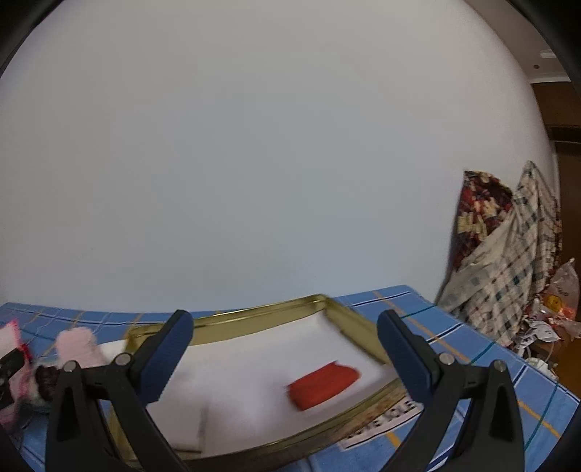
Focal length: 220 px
<question>Taking depth into account, what's the distance between pixel (218, 149) and pixel (368, 101)?</question>
<answer>29.9 cm.</answer>
<question>Estimate the camera's range to pixel (331, 198).</question>
<answer>38.4 cm.</answer>
<question>Compute the depth of pixel (423, 294) in camera coordinates.</question>
<answer>51.7 cm.</answer>
<question>What is the distance between the camera and pixel (265, 83)?</question>
<answer>29.6 cm.</answer>
<question>Estimate depth: pixel (218, 149).</question>
<answer>31.7 cm.</answer>
